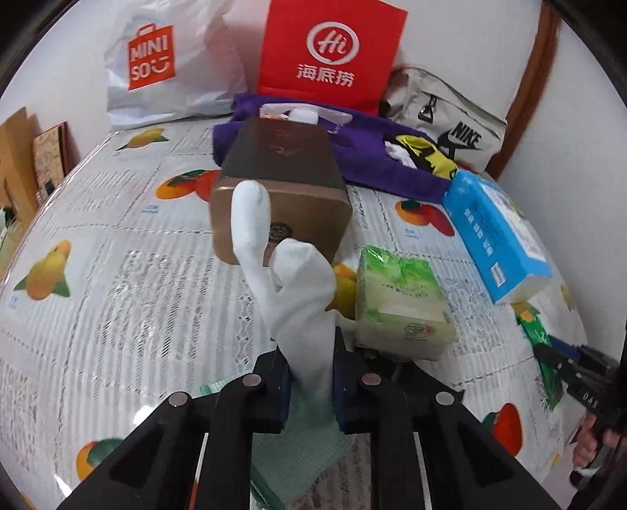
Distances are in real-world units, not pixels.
Query: What's the straight distance from pixel (282, 310) over to pixel (116, 336)?
Result: about 0.110 m
Query: How far back from the lens is pixel (282, 310)?
Result: about 0.099 m
Query: Roughly how far is pixel (196, 257) from pixel (477, 359) in the actual scene?
Result: about 0.229 m
Query: Between pixel (196, 257) and pixel (294, 172), which is at greater depth?
Result: pixel (196, 257)
Query: If you measured from the camera, would pixel (116, 336) or pixel (477, 359) be closer?
Result: pixel (116, 336)
Query: depth from camera for pixel (212, 373)
Result: about 0.114 m
Query: Would pixel (138, 204) be more than 0.09 m from the camera in this shot?
Result: yes
